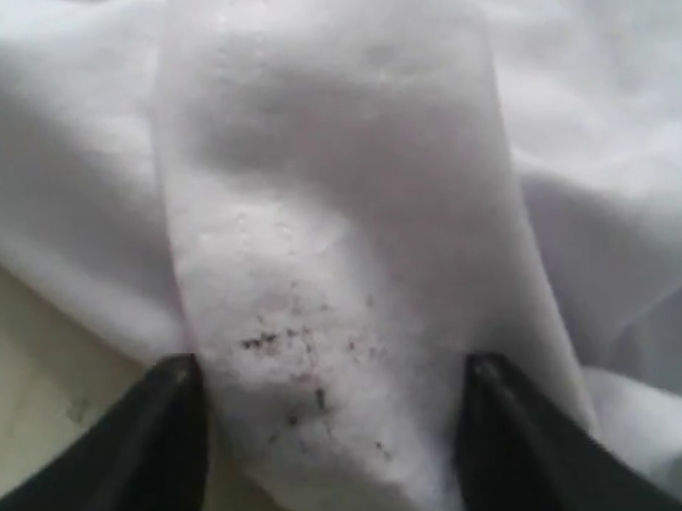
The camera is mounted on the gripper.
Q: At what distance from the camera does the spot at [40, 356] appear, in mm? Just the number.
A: 127
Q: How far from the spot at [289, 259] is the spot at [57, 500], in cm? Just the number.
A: 4.7
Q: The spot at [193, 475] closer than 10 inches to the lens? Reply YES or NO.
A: YES.
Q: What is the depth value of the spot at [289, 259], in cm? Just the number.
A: 11.0
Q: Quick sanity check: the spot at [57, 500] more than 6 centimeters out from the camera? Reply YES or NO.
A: YES.
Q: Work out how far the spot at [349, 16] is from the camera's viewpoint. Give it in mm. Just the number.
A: 109
